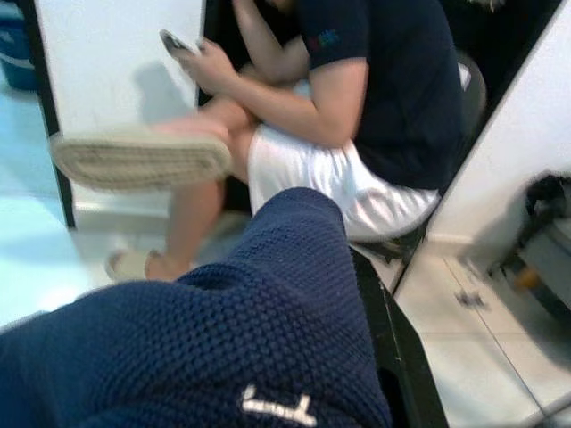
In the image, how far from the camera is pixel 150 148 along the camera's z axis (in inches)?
22.39

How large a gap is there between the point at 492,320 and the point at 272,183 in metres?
0.960

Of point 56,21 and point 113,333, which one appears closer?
point 113,333

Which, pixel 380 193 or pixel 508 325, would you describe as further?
pixel 508 325

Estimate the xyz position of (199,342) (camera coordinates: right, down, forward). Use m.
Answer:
(-0.016, 0.025, 0.066)

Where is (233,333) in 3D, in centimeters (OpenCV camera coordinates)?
(-1.0, 2.3, 6.7)

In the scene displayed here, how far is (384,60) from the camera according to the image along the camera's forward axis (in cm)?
63.5

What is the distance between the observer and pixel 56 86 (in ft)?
2.734

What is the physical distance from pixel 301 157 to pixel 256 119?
0.124 m

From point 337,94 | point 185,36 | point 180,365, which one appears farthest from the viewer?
point 185,36

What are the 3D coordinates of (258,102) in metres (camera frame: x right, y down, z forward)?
(-0.056, -0.204, 0.696)

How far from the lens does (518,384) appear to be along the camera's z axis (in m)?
1.017

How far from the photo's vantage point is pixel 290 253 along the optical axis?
0.069 meters

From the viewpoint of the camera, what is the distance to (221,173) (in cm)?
62.2

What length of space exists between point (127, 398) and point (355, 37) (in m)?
0.649

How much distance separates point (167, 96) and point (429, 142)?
61.2 cm

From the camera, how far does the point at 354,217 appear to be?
72.5 cm

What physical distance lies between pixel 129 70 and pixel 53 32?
0.161 metres

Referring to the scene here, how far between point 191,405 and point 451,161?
77.0cm

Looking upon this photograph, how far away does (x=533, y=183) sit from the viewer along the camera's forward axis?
1.217 meters

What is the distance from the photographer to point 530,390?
39.79 inches

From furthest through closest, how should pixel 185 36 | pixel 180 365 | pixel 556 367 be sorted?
pixel 556 367 → pixel 185 36 → pixel 180 365

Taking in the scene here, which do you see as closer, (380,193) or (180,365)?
(180,365)
